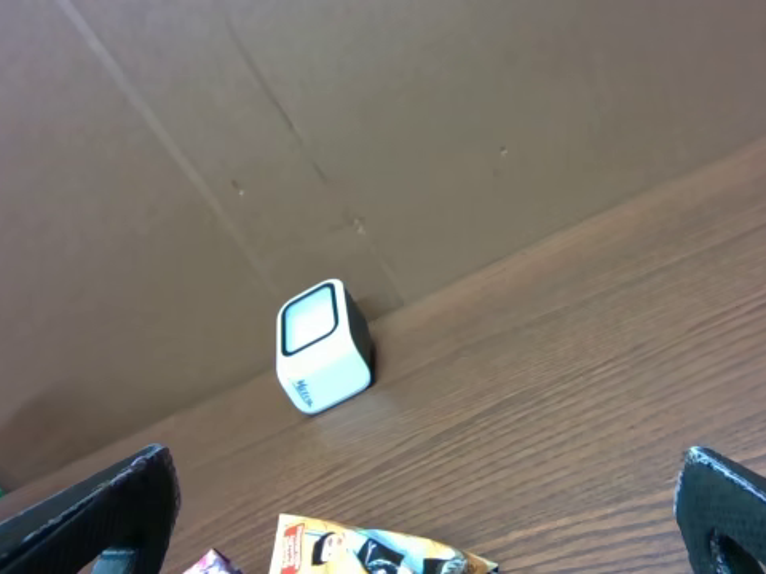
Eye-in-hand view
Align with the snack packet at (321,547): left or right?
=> left
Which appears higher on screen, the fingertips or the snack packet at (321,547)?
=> the fingertips
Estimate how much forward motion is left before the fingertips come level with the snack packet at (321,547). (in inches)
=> 4.9
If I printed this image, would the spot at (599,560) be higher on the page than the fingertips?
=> no
